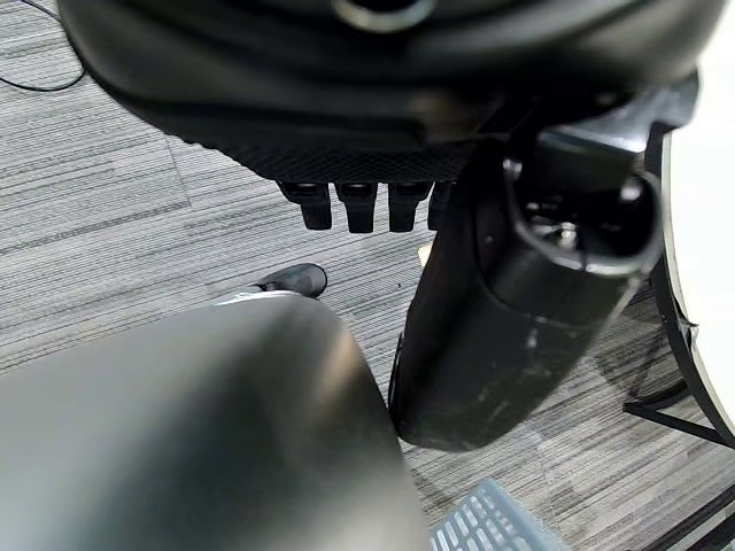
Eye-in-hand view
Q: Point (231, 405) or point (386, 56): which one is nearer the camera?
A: Point (386, 56).
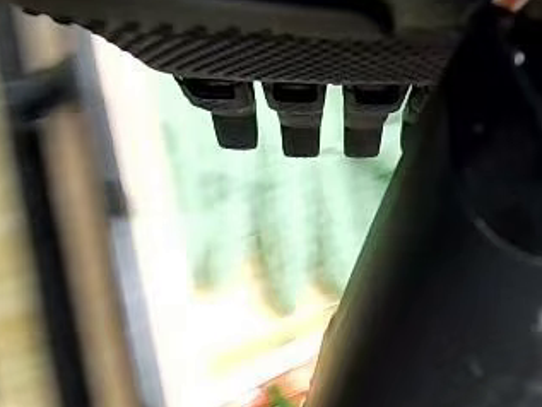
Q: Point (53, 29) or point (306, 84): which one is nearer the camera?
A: Point (306, 84).
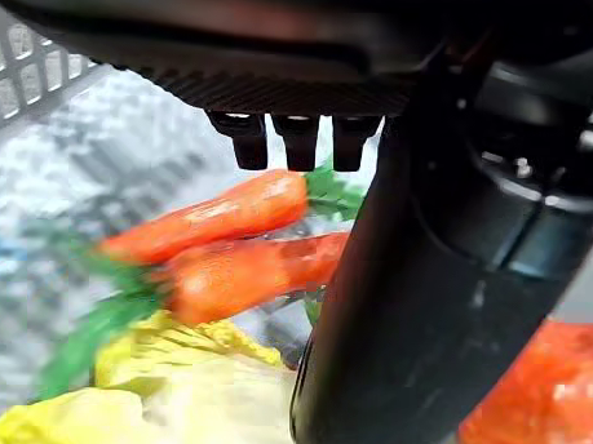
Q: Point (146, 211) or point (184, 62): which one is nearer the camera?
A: Point (184, 62).
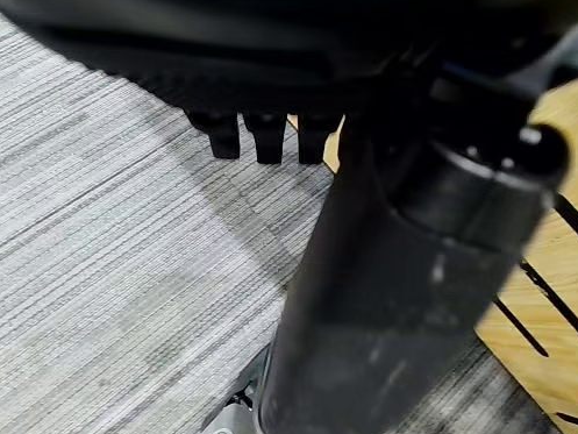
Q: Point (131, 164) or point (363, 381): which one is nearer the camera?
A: Point (363, 381).
